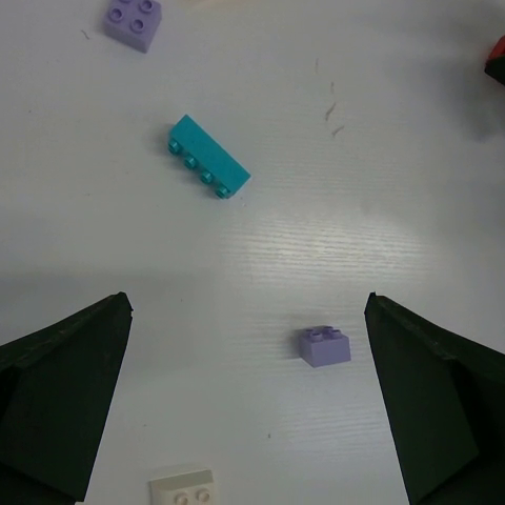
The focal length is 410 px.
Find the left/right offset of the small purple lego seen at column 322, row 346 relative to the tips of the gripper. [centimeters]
From here, 5.2 cm to the right.
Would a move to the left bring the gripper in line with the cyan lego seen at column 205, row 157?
yes
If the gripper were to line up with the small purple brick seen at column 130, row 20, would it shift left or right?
Easy: left.
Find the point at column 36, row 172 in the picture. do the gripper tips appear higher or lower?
In the picture, the gripper tips appear lower than the point at column 36, row 172.
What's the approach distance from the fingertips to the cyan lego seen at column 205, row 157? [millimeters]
Around 162 mm forward.
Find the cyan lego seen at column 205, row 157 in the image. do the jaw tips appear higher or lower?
In the image, the jaw tips appear lower than the cyan lego seen at column 205, row 157.
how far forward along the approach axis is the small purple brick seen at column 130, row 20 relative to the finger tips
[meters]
It's 0.237 m.
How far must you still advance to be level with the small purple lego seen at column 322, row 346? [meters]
About 0.067 m, forward only.
